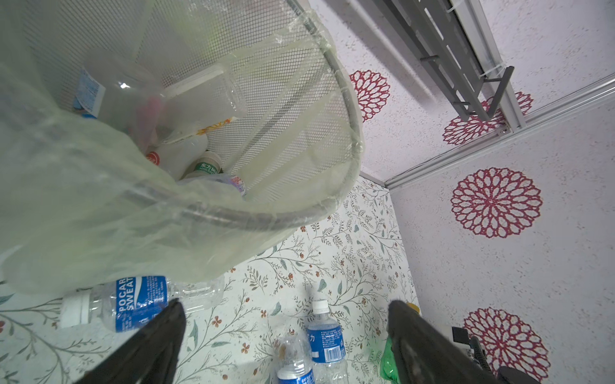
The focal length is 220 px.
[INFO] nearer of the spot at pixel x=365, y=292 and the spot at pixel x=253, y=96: the spot at pixel x=253, y=96
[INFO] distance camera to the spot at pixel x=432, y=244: 740mm
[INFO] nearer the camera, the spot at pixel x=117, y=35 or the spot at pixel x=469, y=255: the spot at pixel x=117, y=35
